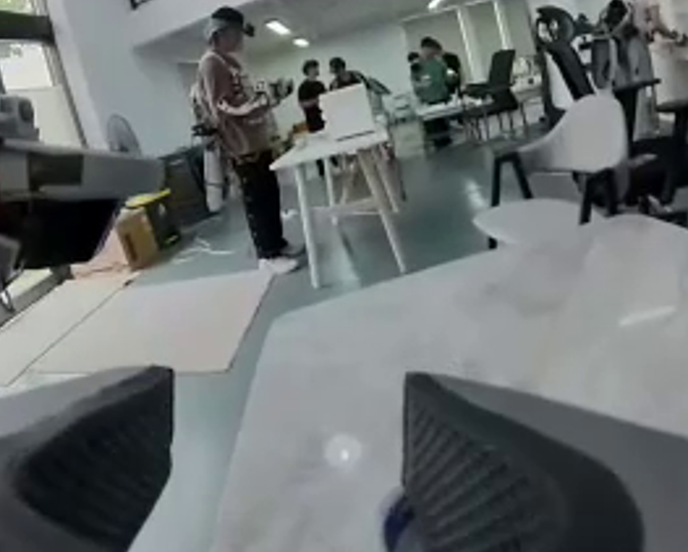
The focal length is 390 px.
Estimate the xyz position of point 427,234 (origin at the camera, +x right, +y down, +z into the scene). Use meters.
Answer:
(0.582, -0.277, 2.748)

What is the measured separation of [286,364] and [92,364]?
2027mm

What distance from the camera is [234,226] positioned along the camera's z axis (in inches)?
155.33

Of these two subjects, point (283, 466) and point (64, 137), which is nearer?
point (283, 466)

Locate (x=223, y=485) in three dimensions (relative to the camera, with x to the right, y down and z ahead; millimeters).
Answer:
(-374, 713, 1262)

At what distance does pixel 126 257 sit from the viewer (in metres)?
3.21

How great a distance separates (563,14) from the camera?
48.97 inches

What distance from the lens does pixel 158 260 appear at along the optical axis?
343.6cm

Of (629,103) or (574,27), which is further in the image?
(629,103)

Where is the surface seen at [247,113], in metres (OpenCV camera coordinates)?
(-0.560, -0.943, 2.130)

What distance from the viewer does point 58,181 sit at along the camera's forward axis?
194 mm

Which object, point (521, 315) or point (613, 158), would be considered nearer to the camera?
point (521, 315)

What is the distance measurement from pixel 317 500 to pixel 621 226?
616 millimetres

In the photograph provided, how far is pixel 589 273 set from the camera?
1.765 ft

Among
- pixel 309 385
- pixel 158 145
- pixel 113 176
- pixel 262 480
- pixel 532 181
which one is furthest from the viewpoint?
pixel 158 145

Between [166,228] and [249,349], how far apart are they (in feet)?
8.00

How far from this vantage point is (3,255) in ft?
0.65

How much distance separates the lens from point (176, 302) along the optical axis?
2580 millimetres

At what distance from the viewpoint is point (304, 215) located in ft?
7.08

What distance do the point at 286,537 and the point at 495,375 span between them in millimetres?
261

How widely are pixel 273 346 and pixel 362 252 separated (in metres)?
2.19

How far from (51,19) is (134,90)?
4.627 feet

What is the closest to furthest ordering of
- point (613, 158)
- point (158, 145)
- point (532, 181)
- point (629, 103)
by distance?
1. point (613, 158)
2. point (629, 103)
3. point (532, 181)
4. point (158, 145)
